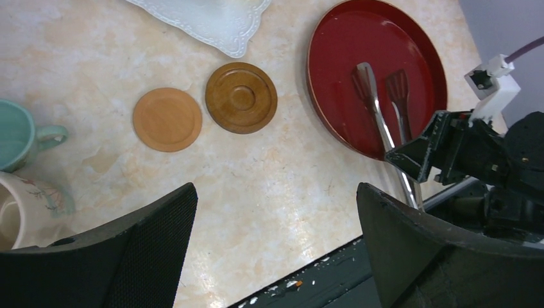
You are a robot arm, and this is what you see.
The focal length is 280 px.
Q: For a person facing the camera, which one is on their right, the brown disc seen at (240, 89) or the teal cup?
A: The teal cup
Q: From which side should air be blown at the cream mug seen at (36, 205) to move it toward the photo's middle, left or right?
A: Left
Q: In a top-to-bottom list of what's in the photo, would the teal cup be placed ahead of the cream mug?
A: Yes
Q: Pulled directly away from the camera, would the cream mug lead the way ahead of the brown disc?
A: No
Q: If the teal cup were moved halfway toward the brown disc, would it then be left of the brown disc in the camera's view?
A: Yes
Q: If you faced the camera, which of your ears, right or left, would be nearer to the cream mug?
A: Right
